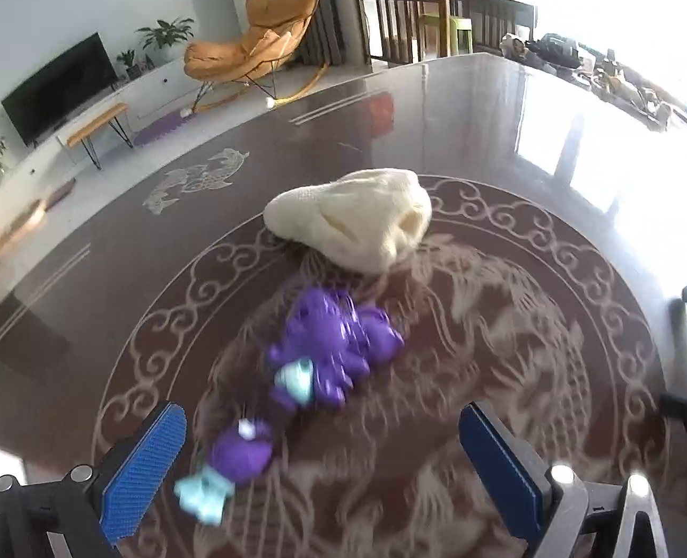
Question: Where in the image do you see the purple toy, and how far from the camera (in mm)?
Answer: 323,351, 132 millimetres

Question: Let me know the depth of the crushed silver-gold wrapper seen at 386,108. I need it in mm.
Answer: I can't answer that: there isn't a crushed silver-gold wrapper in the photo.

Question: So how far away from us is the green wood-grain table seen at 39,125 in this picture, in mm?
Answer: No green wood-grain table in view, so I can't say.

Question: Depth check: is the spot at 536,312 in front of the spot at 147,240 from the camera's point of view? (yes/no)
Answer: Yes.

